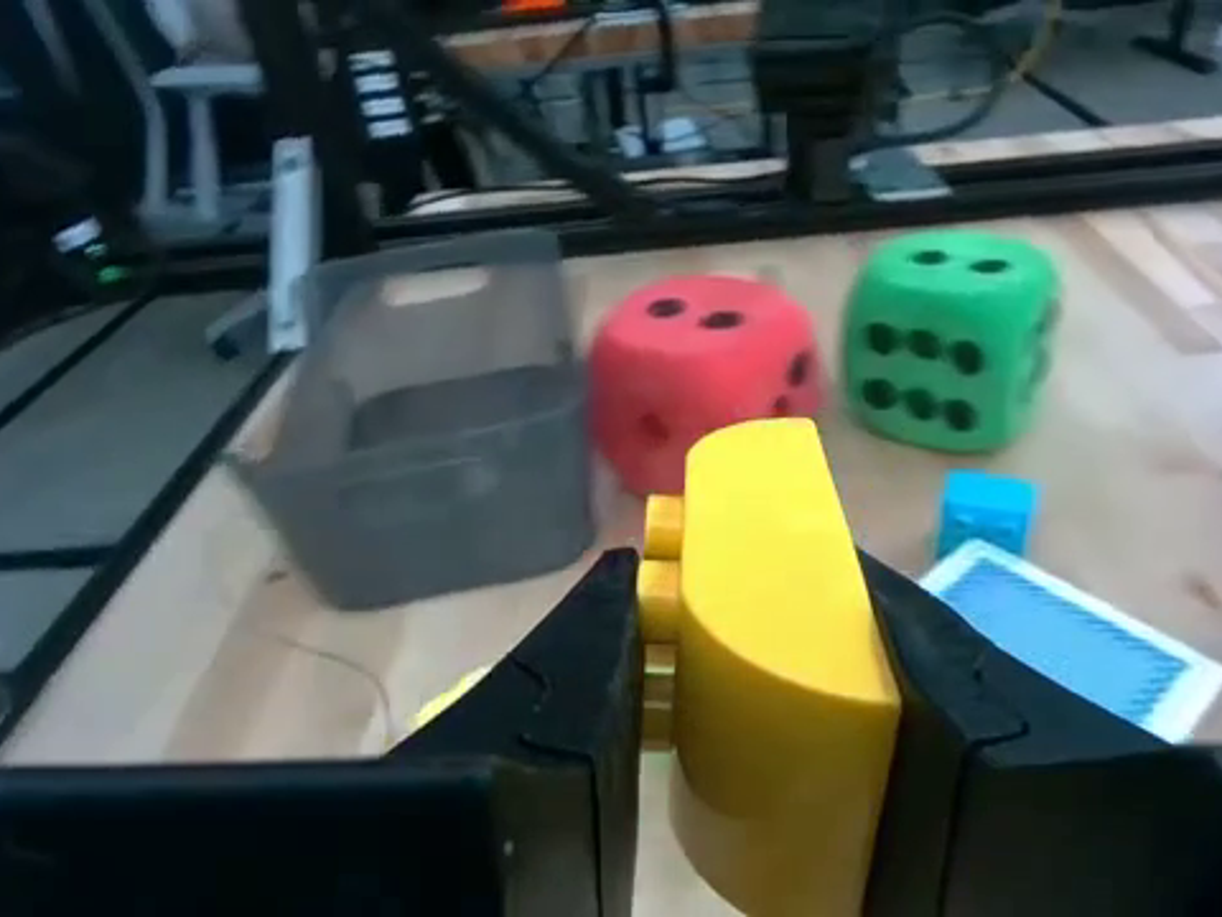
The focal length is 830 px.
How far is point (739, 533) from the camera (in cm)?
9.7
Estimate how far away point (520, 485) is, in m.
0.316
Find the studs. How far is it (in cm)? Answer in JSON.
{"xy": [660, 599], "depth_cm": 9.0}
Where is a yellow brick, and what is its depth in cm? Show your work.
Position in the image: (767, 625)
Edge pixels: (670, 689), (886, 655)
Size in pixels = sqrt((886 - 670)^2 + (689 - 655)^2) = 219 px
Physical size ≈ 2.3 cm
Depth = focal length * physical size / size in pixels = 830 * 2.3 / 219 = 8.7 cm
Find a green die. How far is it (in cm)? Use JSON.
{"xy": [950, 334], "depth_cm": 34.7}
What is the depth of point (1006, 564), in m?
0.297
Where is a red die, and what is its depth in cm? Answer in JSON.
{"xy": [703, 380], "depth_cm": 32.5}
